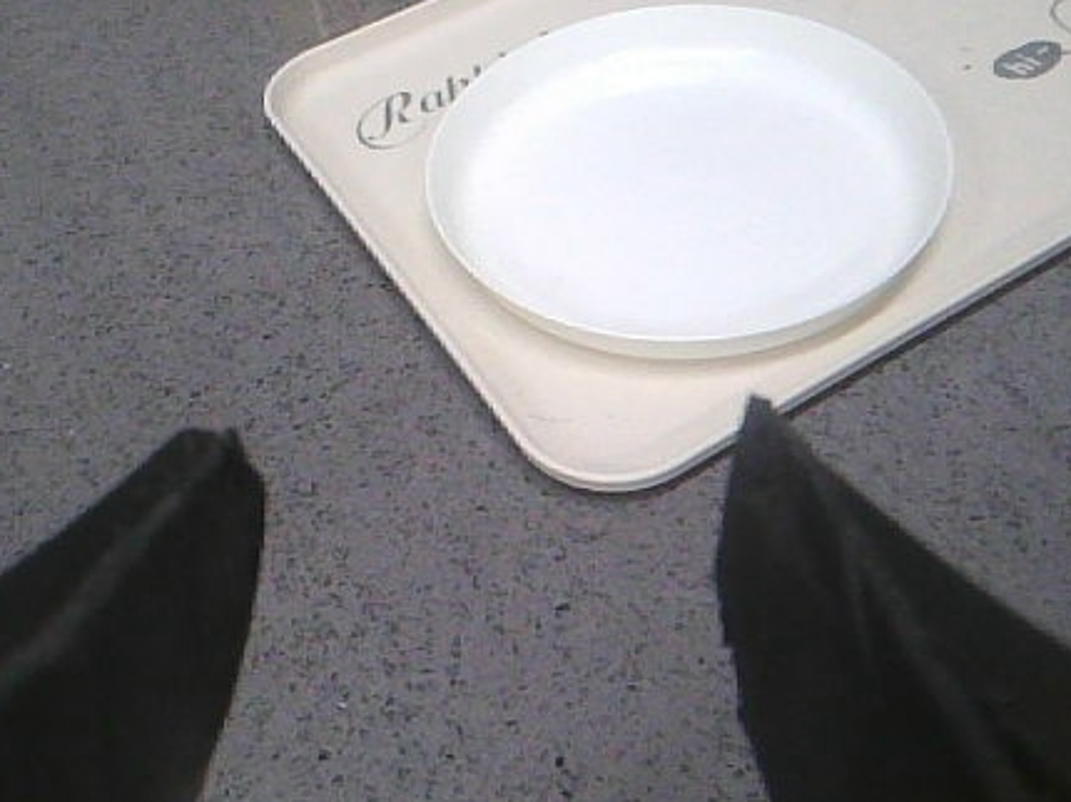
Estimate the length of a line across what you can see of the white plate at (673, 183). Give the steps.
Physical span ≈ 18.1 cm
Edges: (427, 181), (950, 181)
Apparent span = 950 - 427 = 523 px
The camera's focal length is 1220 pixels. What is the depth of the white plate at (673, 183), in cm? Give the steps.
Depth = focal length * physical span / apparent span = 1220 * 18.1 / 523 = 42.2 cm
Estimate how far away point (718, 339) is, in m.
0.37
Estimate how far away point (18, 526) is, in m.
0.37
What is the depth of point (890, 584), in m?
0.09
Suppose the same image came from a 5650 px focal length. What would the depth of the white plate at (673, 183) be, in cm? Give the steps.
Depth = focal length * physical span / apparent span = 5650 * 18.1 / 523 = 195.5 cm
